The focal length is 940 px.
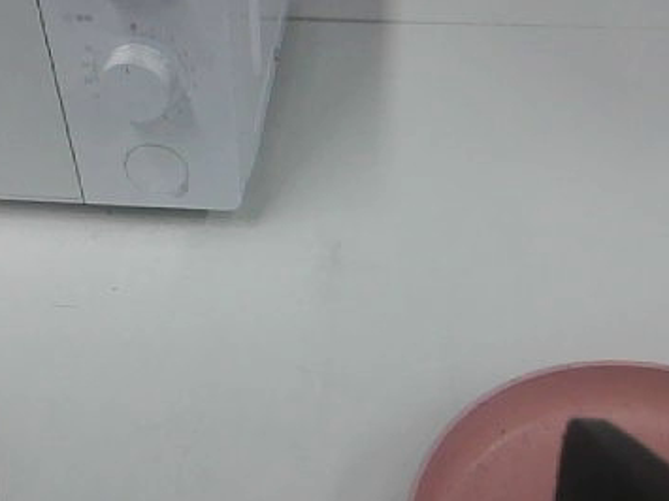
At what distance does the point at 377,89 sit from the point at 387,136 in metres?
0.050

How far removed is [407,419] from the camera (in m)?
0.450

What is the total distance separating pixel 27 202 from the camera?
571 millimetres

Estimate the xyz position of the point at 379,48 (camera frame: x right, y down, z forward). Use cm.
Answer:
(3.2, -14.4, 66.8)

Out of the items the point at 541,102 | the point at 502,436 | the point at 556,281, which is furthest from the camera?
the point at 541,102

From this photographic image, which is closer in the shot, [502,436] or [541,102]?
[502,436]

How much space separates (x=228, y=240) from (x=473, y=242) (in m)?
0.139

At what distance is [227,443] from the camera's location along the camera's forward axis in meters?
0.445

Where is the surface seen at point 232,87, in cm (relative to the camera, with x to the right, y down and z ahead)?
(-5.1, -8.3, 47.3)

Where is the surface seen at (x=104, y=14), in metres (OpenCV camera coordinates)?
(-0.110, -0.114, 0.446)

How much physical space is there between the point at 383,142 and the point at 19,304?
24.1cm

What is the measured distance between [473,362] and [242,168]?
16.3 centimetres

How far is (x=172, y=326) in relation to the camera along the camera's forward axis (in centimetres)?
49.7

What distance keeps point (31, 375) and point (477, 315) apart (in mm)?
232

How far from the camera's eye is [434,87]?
0.632 meters

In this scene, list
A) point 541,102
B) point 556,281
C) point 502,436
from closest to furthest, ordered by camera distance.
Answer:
point 502,436
point 556,281
point 541,102

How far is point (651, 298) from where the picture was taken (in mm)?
495

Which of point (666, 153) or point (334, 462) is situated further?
point (666, 153)

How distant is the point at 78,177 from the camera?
521 mm

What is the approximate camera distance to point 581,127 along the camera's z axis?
0.596 meters

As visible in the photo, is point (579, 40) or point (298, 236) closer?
point (298, 236)

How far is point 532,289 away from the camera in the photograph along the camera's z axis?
1.652 ft

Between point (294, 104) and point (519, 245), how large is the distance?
18.8cm
